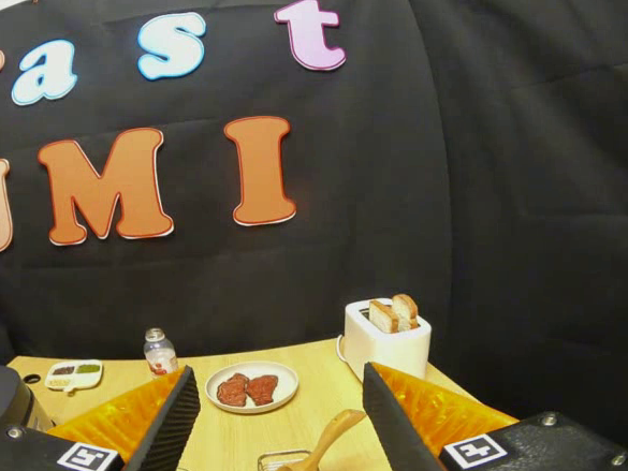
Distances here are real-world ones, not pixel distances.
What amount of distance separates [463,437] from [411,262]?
0.994m

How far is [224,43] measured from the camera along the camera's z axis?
795 mm

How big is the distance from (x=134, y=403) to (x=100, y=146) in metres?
0.871

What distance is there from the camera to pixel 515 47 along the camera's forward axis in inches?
26.66

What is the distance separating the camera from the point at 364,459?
43.8cm

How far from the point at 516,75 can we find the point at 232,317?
1.094 m

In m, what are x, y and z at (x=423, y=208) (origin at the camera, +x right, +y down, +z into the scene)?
(0.342, -0.090, 1.030)

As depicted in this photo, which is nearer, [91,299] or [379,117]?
[91,299]

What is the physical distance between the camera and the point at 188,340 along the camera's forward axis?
90.0 cm

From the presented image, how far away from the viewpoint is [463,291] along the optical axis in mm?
1009

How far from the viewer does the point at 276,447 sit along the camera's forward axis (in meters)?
0.486

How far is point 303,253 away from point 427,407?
854mm

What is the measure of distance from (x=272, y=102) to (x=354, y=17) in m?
0.453

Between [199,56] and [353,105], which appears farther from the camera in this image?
[353,105]

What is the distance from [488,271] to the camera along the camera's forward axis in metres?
0.912

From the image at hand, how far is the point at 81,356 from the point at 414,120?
133.6cm

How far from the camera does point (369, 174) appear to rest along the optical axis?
0.968m

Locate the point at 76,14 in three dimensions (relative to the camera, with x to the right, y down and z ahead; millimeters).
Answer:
(-703, -769, 645)

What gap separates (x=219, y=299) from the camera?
90.8 cm

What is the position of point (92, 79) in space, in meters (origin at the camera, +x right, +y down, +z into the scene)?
(-0.597, -0.484, 0.708)

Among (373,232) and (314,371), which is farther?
(373,232)
